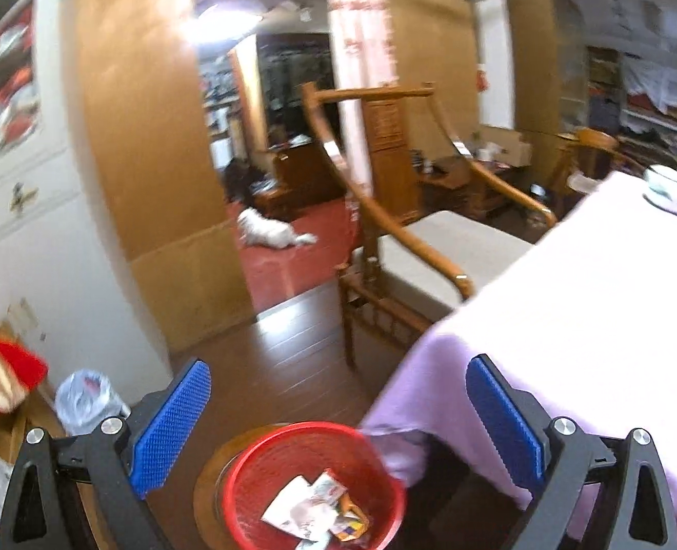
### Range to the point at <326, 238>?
The depth at the point at <326, 238> is 2.61 m.

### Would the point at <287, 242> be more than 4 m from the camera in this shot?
no

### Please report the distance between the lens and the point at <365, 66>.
Along the camera's viewing axis, the point at <365, 66> is 1.44 m out.

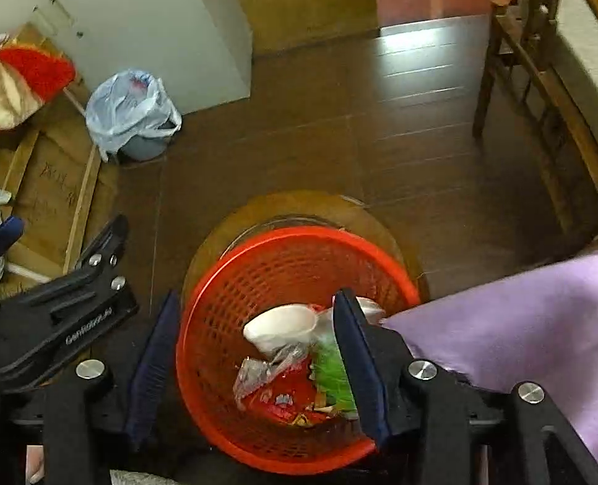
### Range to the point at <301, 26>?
The depth at the point at <301, 26> is 1.33 m.

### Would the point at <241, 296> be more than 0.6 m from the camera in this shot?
no

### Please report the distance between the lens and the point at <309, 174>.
Along the camera's viewing axis, the point at <309, 174> is 1.04 m out.

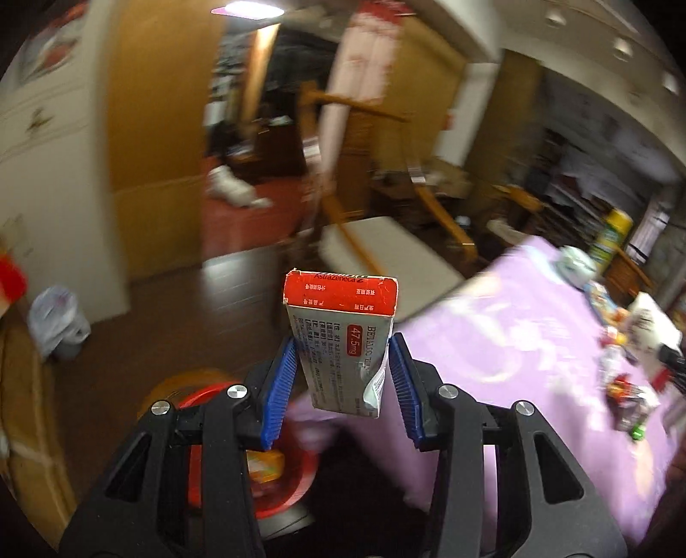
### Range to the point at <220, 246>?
The depth at the point at <220, 246> is 1.76 m.

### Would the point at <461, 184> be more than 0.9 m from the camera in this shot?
yes

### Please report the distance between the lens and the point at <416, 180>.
Along the camera's viewing axis, the point at <416, 180> is 1.03 m out.

